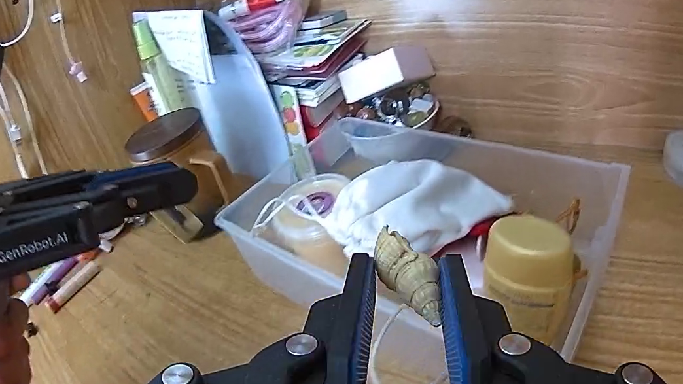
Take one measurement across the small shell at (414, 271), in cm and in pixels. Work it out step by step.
Actual size ≈ 1.4 cm
Edge pixels: (397, 292), (428, 256)
Size in pixels = √((428 - 397)² + (292 - 256)²) = 48 px
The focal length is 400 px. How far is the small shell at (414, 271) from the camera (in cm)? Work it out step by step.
Distance from the camera = focal length · actual size / size in pixels = 400 · 1.4 / 48 = 11.7 cm
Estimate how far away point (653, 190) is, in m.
0.328
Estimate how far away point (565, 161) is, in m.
0.268
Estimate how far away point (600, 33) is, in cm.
33.8
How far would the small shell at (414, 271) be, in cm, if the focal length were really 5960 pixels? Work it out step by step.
Distance from the camera = focal length · actual size / size in pixels = 5960 · 1.4 / 48 = 173.8 cm
